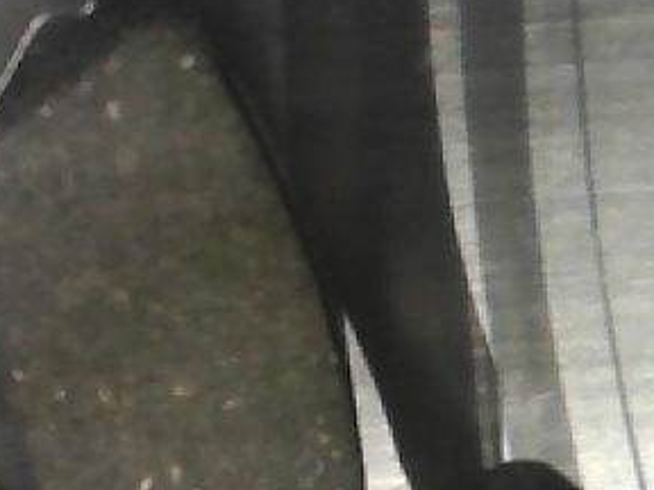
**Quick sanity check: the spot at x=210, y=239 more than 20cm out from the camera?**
no

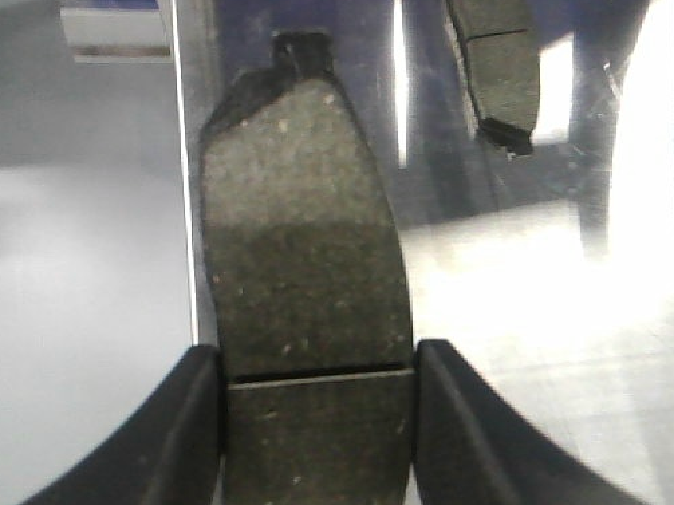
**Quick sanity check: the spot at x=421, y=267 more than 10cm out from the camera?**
yes

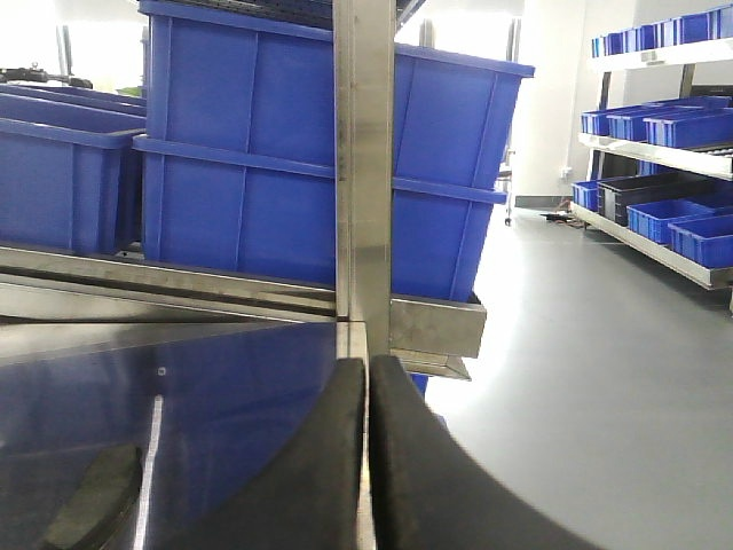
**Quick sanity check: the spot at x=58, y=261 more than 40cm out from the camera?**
yes

